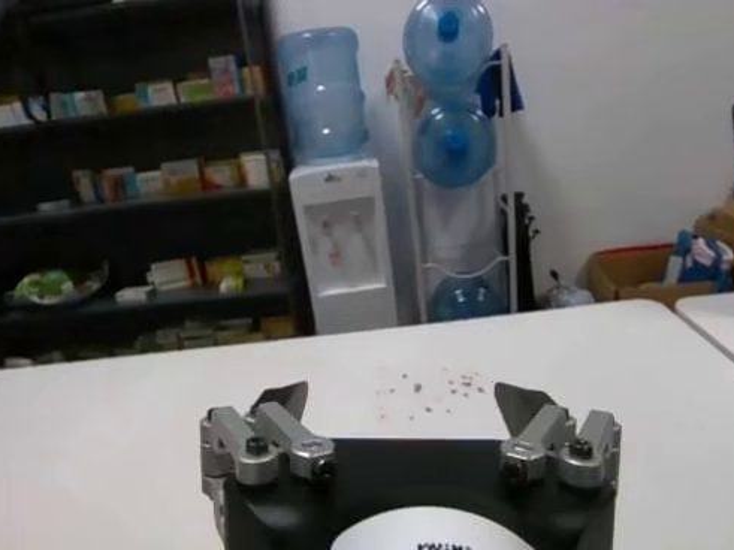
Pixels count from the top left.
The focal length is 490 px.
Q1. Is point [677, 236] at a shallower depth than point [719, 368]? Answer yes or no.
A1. No

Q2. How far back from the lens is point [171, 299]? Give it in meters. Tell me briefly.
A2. The depth of point [171, 299] is 1.89 meters.

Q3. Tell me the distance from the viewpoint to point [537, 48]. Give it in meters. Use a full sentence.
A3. From the look of it, point [537, 48] is 1.81 meters from the camera.

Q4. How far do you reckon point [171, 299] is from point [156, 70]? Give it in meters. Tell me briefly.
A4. From point [171, 299] to point [156, 70] it is 0.86 meters.

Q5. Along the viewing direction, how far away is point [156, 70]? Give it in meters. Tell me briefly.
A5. From the lens, point [156, 70] is about 1.86 meters away.

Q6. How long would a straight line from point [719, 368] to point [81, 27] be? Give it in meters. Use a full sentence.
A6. Taking depth into account, point [719, 368] and point [81, 27] are 2.00 meters apart.

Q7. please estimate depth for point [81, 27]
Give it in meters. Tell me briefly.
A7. The z-distance from the camera to point [81, 27] is 1.67 meters.

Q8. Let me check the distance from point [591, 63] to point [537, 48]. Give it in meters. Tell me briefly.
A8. From point [591, 63] to point [537, 48] it is 0.21 meters.

